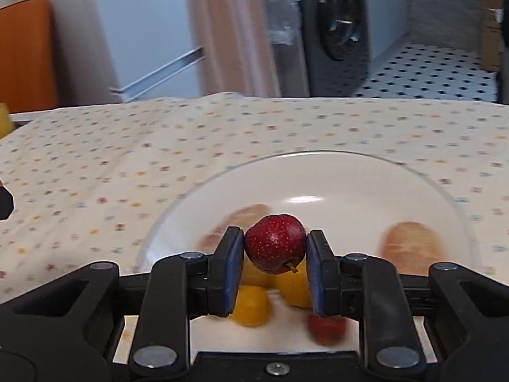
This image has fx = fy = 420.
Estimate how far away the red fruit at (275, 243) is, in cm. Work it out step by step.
True size ≈ 2.0 cm
Edges: (275, 214), (275, 273)
Size in pixels = 273 - 214 = 59 px
Distance from the camera = focal length · true size / size in pixels = 420 · 2.0 / 59 = 14.2 cm
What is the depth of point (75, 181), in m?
0.41
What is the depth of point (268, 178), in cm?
32.0
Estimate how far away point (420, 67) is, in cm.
232.1
